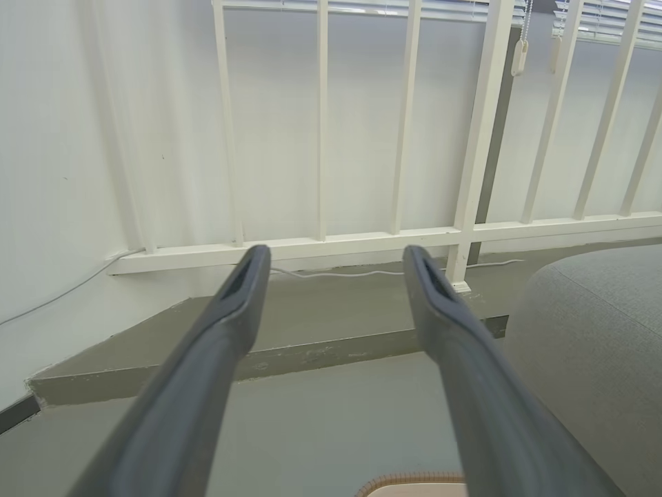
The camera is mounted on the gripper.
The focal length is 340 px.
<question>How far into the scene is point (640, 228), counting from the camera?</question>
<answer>About 1056 mm from the camera.</answer>
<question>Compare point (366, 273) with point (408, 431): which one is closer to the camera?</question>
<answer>Point (408, 431), it seems.</answer>
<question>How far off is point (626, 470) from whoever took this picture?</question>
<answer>I'd estimate 443 mm.</answer>
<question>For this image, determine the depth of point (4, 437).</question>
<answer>It's roughly 595 mm from the lens.</answer>
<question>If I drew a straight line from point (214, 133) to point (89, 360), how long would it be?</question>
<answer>It comes to 593 mm.</answer>
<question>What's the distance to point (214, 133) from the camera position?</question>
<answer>Looks like 849 mm.</answer>
